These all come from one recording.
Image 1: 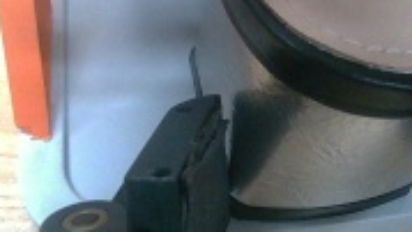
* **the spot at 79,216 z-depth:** 7.6cm.
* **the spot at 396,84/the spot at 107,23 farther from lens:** The spot at 107,23.
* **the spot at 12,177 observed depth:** 12.7cm.
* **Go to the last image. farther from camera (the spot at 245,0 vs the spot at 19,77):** The spot at 19,77.
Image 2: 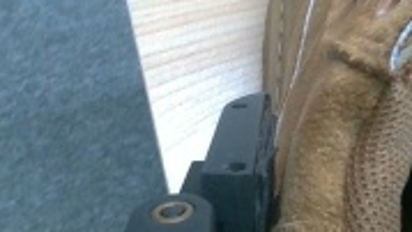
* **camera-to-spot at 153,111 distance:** 21.8cm.
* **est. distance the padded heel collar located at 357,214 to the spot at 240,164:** 2.2cm.
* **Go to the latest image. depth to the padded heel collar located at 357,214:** 7.2cm.
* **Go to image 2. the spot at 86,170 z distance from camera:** 85.8cm.
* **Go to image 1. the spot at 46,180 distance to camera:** 11.2cm.
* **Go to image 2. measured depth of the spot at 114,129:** 87.9cm.
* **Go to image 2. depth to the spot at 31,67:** 92.2cm.
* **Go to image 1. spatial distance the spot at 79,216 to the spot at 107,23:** 7.5cm.
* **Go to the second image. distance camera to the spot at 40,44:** 93.5cm.
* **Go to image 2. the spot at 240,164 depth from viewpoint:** 8.4cm.
